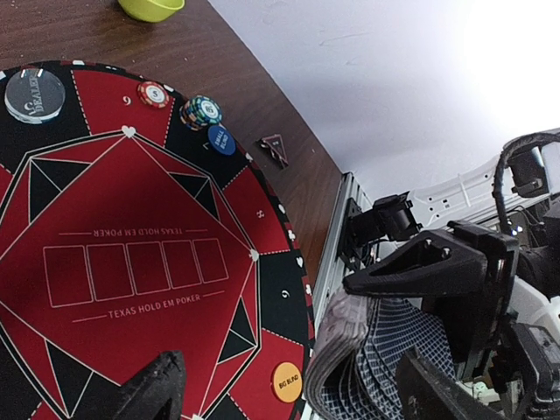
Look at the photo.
| the spot at pixel (181, 173) or the spot at pixel (256, 95) farther away | the spot at pixel (256, 95) |
| the spot at pixel (189, 220) or the spot at pixel (532, 299) farther away | the spot at pixel (189, 220) |
| the spot at pixel (212, 184) or the spot at pixel (396, 351) farther away | the spot at pixel (212, 184) |
| depth to the spot at pixel (192, 168) | 325 mm |
| Euclidean distance the spot at pixel (189, 220) to the spot at pixel (396, 351) | 238 mm |
